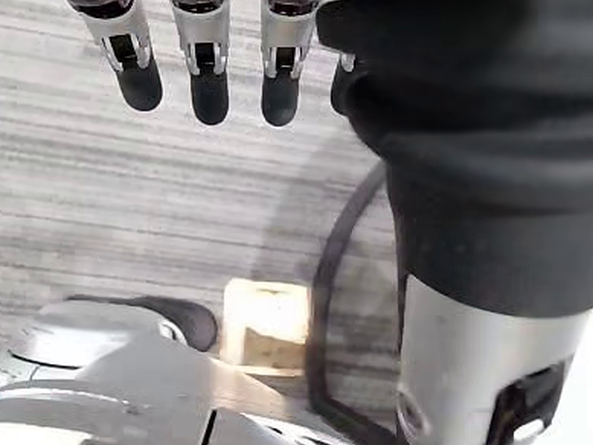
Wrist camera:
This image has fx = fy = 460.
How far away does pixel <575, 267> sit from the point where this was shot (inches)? 2.6 inches.
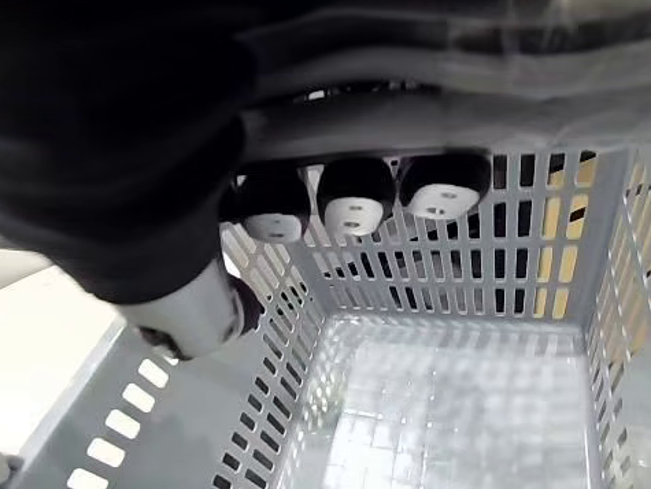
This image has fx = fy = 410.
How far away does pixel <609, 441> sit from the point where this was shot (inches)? 9.6 inches.
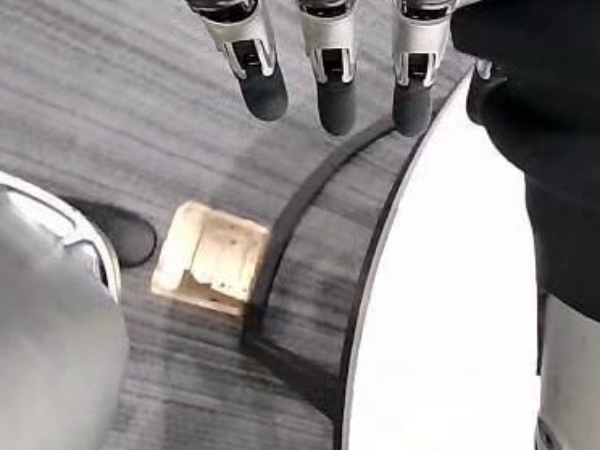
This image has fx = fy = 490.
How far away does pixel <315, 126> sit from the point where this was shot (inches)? 25.7 inches.
